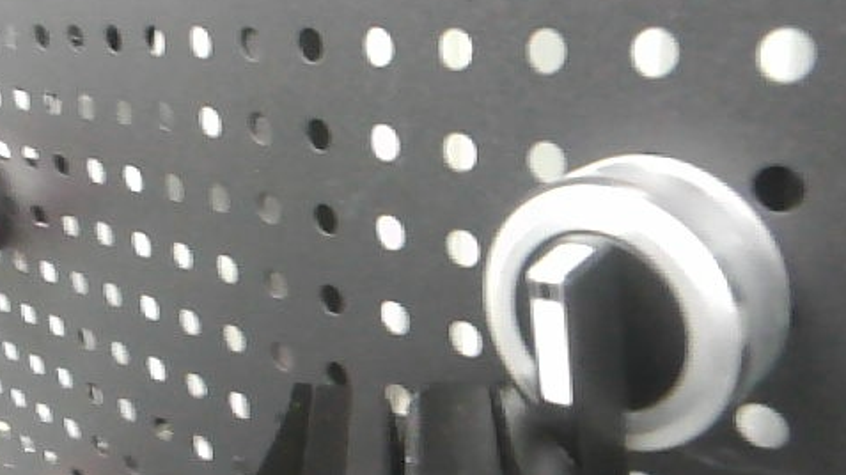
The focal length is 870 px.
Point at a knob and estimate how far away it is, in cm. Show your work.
Location: (694, 243)
Endpoints: (540, 191), (732, 405)
Span in pixels = √((732 − 540)² + (405 − 191)²) = 288 px
True span ≈ 3.6 cm
Distance from the camera = focal length × true span ÷ span in pixels = 870 × 3.6 ÷ 288 = 10.9 cm
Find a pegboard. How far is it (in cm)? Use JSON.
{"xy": [265, 61], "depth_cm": 16.8}
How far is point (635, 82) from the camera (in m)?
0.122
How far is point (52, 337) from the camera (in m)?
0.256
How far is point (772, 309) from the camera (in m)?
0.114
